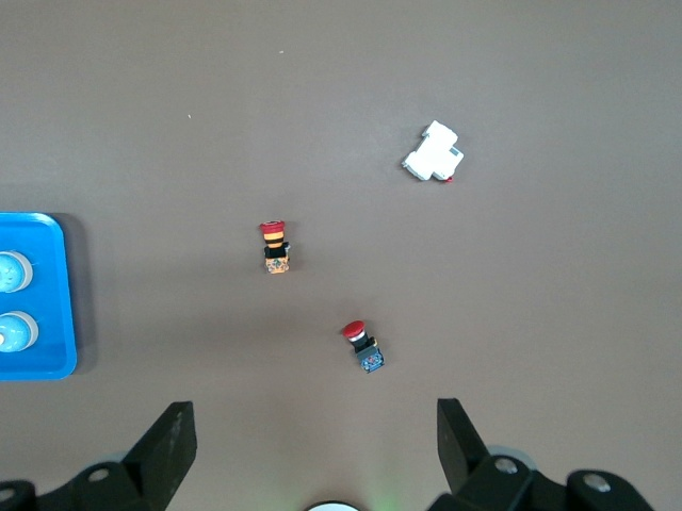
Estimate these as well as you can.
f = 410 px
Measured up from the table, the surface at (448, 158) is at 3.4 cm.
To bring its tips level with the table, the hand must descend 49.5 cm.
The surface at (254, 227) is 0.0 cm above the table.
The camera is 64.7 cm above the table.
